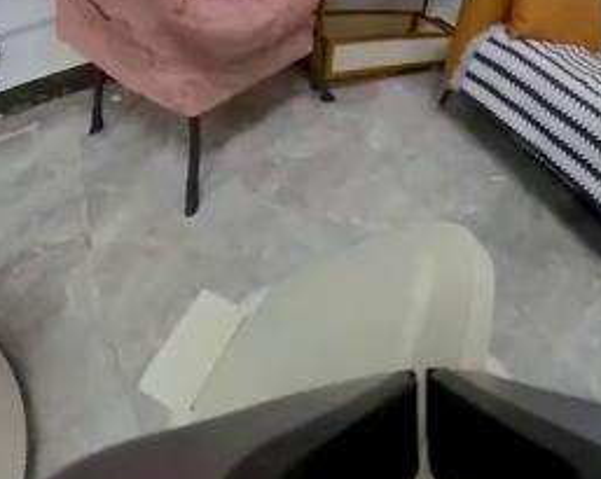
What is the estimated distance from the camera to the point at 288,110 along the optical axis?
3.769 ft

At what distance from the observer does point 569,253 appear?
813 mm

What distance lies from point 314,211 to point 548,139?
67.3 centimetres

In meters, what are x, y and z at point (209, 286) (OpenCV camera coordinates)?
(-0.198, 0.101, 0.787)

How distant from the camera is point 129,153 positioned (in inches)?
40.34

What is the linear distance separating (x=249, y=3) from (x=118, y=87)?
0.764m

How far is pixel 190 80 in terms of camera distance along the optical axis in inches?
27.96

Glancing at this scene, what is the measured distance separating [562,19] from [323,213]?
0.968 meters

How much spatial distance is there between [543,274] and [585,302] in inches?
5.61

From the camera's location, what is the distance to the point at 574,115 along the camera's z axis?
0.675 metres

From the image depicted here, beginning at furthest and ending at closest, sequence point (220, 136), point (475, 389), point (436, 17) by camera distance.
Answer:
1. point (436, 17)
2. point (220, 136)
3. point (475, 389)

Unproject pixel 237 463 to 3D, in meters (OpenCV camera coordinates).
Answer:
(-0.016, 0.048, 0.072)

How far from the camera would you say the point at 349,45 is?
110.6cm

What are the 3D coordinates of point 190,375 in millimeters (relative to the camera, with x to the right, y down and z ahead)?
(-93, 110, 293)

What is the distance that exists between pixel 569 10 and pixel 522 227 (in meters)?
0.743

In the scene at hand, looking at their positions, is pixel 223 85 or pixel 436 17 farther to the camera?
pixel 436 17

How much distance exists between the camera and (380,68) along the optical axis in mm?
1218

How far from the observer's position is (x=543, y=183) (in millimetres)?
980

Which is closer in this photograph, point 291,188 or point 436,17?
point 291,188

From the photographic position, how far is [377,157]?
102.6cm

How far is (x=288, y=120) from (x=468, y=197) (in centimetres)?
62.2

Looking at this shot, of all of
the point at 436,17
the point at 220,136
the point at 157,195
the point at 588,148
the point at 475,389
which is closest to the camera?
the point at 475,389

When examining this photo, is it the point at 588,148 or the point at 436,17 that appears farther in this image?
the point at 436,17
